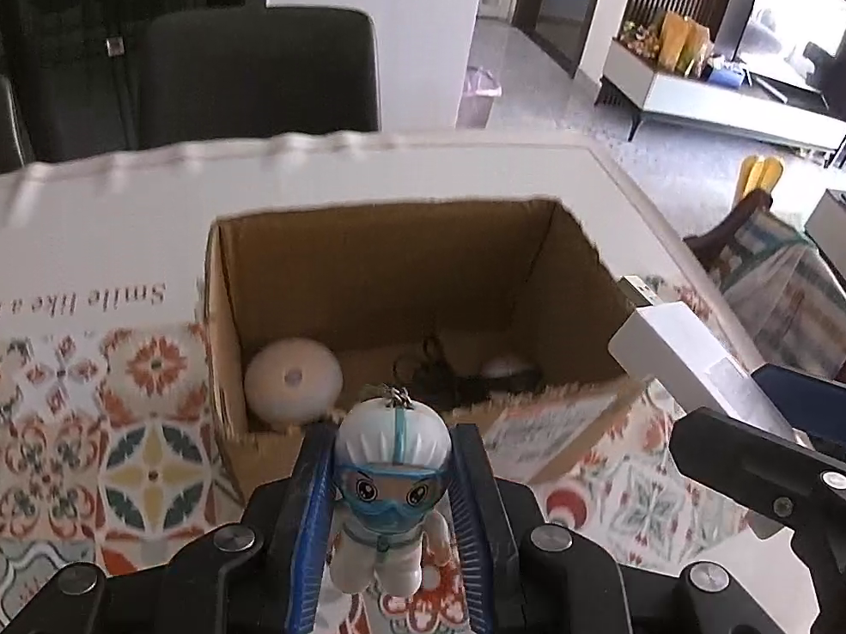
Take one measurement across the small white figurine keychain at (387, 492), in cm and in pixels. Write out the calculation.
Physical size ~ 2.2 cm
Edge pixels: (338, 491), (441, 495)
Size in the image = sqrt((441 - 338)**2 + (495 - 491)**2) = 103 px
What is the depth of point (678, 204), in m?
1.991
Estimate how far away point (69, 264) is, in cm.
47.0
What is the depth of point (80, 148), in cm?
148.1
